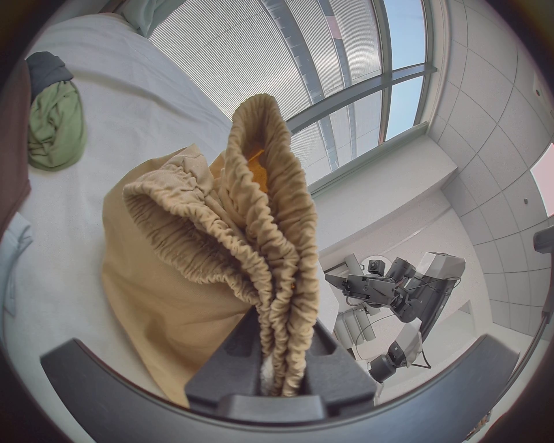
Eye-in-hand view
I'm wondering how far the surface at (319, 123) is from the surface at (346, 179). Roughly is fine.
1.0 meters
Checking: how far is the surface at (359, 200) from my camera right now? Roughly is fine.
1.9 meters
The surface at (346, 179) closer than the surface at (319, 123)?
no
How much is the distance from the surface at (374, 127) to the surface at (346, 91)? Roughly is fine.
0.8 meters
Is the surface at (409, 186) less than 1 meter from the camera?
no
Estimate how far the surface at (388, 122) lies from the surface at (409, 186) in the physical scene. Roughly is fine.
0.9 meters
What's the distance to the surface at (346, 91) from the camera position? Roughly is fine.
1.1 meters
